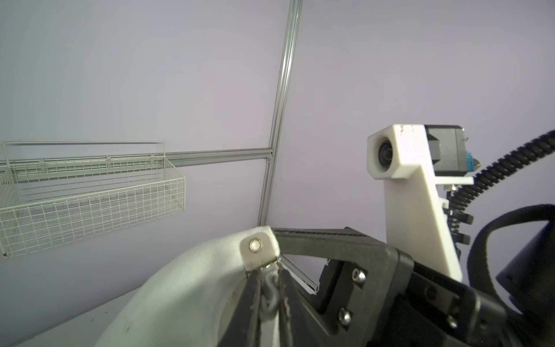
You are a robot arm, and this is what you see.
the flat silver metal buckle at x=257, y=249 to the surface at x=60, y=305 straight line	71.6 centimeters
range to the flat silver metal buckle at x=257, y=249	10.7 centimeters
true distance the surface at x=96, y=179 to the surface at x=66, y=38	26.7 centimeters
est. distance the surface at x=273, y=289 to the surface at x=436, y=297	7.8 centimeters
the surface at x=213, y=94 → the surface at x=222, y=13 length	20.4 centimeters
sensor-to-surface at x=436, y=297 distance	9.2 centimeters
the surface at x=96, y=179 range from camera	45.3 centimeters
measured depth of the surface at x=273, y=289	9.0 centimeters
